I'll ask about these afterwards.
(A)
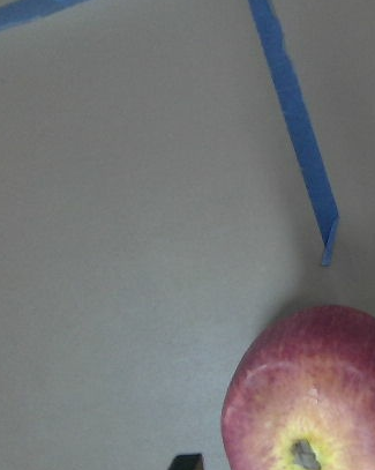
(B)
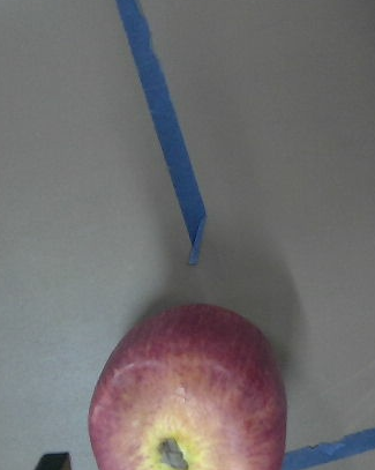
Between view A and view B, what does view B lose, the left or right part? left
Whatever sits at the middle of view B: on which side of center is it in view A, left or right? right
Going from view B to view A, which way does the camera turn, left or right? left
